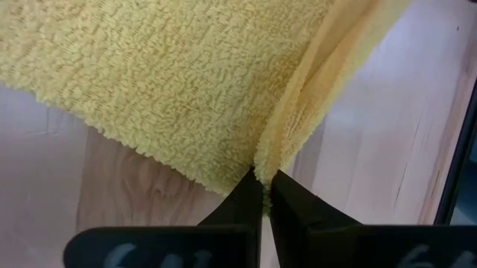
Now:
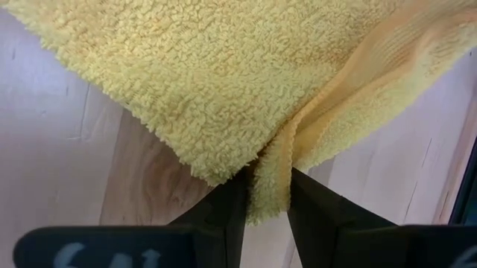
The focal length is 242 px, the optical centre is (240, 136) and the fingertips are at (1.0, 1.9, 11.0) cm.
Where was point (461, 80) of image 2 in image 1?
[450, 53]
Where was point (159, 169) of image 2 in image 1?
[137, 161]
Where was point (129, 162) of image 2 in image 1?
[103, 156]
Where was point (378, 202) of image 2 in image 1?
[366, 193]
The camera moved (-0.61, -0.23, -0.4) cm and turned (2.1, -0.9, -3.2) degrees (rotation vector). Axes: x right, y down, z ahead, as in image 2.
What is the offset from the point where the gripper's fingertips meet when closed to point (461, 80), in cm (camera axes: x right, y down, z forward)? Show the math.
Match in image 1: (450, 53)
Lens distortion: small
With the camera's turn undone = (450, 53) rotated by (-2.1, 0.9, 3.2) degrees = (458, 74)
Shift in y = 74 − 80 = -6 px, too small to triangulate
Depth by eye ≈ 16.0 cm
Right of the camera ≈ 14.8 cm
Down from the camera ≈ -3.8 cm
From the fingertips = (right, down, depth) − fingertips = (14.8, -3.8, 16.0) − (1.0, 1.9, 11.0) = (13.8, -5.7, 5.0) cm
Would the fingertips close on that exact spot? no
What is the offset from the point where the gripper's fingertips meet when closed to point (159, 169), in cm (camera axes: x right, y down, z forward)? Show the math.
Match in image 1: (137, 161)
Lens distortion: small
With the camera's turn undone = (137, 161) rotated by (-2.1, 0.9, 3.2) degrees = (140, 164)
Shift in x = 140 − 159 = -19 px
Pixels from centre = 140 − 240 = -100 px
Depth = (focal length × move right − pixels from centre × move ahead) / shift = (242 × (-0.61) − (-100) × (-0.4)) / (-19) = (-147.62 − 40) / (-19) = -187.62 / (-19) = 9.9 cm
Right of the camera = (x − centre x) × depth / focal length = (159 − 240) × 9.9 / 242 = -3.3 cm
Down from the camera = (y − centre y) × depth / focal length = (169 − 136) × 9.9 / 242 = 1.3 cm
From the fingertips = (right, down, depth) − fingertips = (-3.3, 1.3, 9.9) − (1.0, 1.9, 11.0) = (-4.3, -0.6, -1.1) cm
Would the fingertips close on that exact spot? maybe
